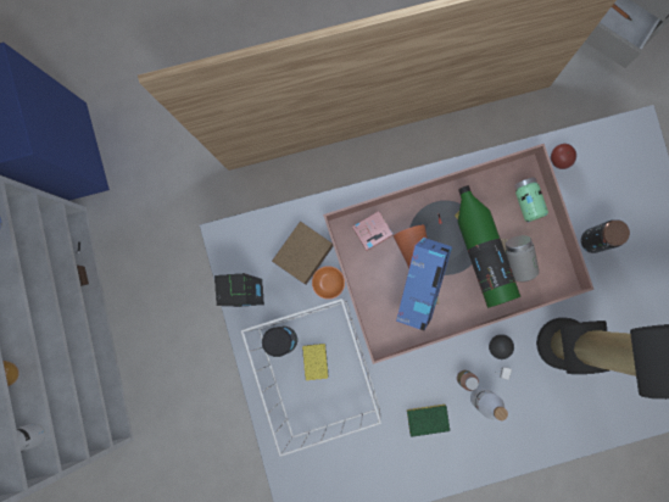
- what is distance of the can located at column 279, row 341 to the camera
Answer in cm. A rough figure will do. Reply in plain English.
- I'd say 134 centimeters.
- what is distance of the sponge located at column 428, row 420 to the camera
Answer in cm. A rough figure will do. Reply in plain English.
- I'd say 137 centimeters.
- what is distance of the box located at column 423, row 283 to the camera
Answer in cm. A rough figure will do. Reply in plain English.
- I'd say 127 centimeters.
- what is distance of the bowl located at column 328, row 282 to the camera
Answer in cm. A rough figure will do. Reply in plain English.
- I'd say 146 centimeters.
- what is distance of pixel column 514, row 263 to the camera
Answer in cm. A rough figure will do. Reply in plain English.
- I'd say 135 centimeters.
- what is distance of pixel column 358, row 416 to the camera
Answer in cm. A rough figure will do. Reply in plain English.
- I'd say 141 centimeters.
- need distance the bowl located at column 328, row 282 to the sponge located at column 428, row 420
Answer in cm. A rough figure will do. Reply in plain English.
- About 45 centimeters apart.
